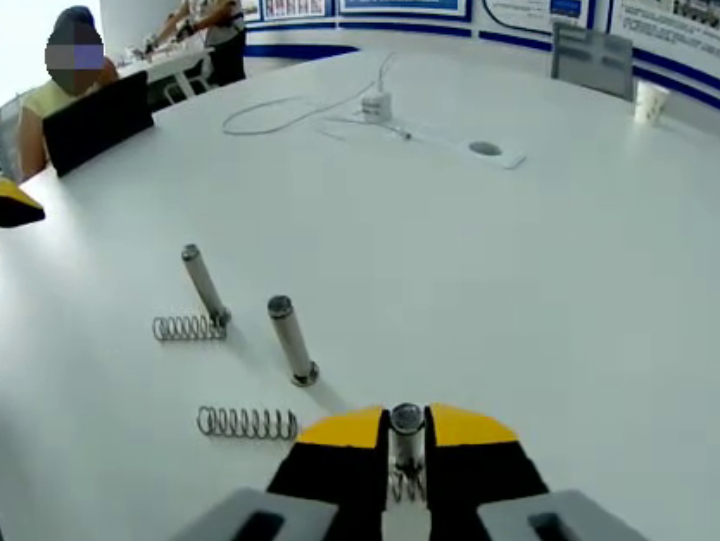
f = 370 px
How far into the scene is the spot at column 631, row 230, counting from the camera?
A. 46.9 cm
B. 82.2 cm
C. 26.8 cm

C

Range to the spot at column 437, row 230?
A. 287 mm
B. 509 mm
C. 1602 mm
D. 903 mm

A

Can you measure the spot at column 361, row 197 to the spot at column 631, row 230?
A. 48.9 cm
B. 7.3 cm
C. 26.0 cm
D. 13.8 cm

C

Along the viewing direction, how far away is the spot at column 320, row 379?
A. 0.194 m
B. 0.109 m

A

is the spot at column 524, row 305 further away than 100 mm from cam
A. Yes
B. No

A

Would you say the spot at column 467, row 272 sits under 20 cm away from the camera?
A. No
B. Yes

A

